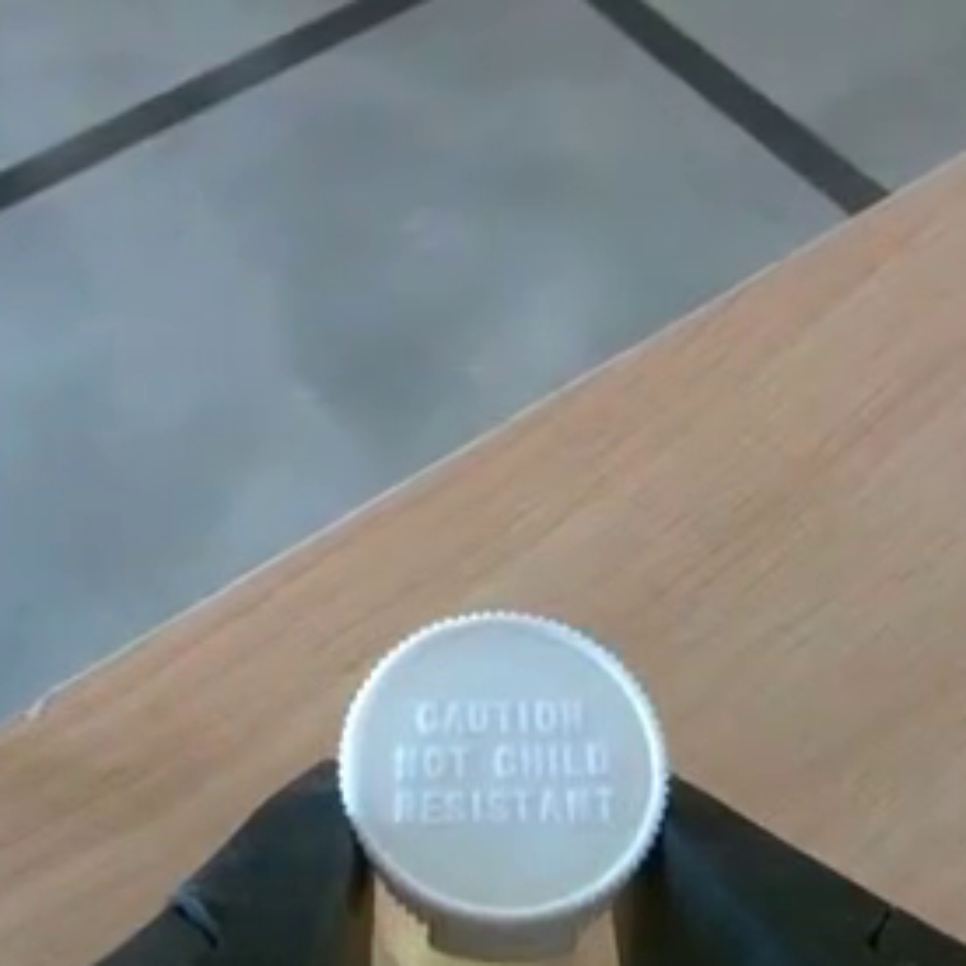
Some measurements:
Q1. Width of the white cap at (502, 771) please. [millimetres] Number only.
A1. 27

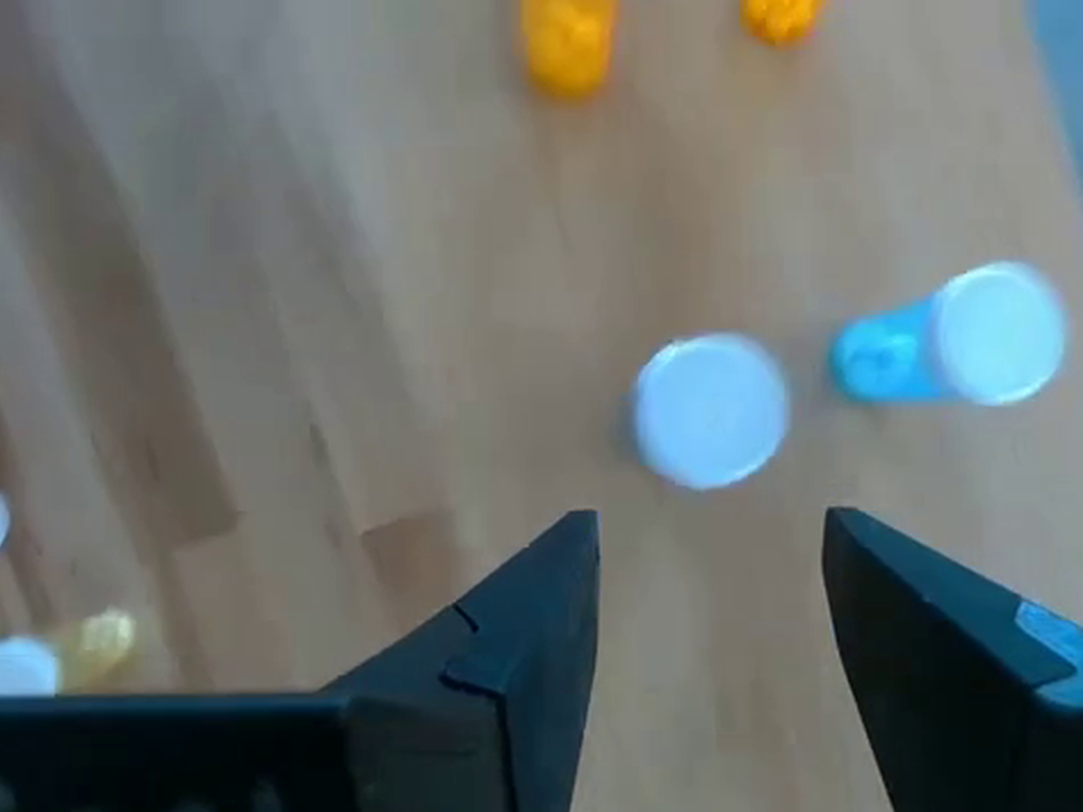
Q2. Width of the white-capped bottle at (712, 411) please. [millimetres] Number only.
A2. 29

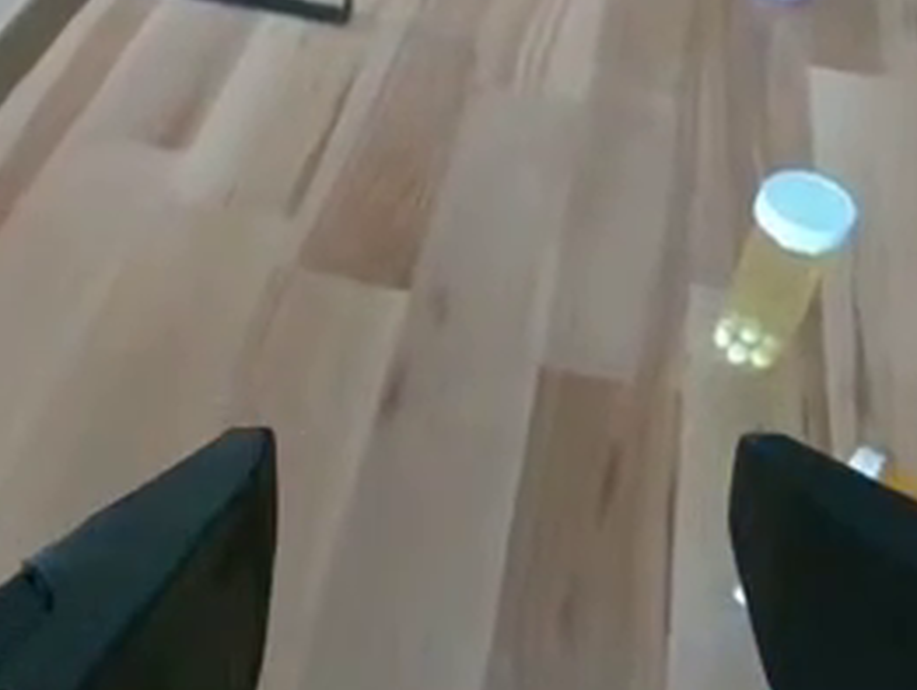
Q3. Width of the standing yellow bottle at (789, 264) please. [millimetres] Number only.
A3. 23

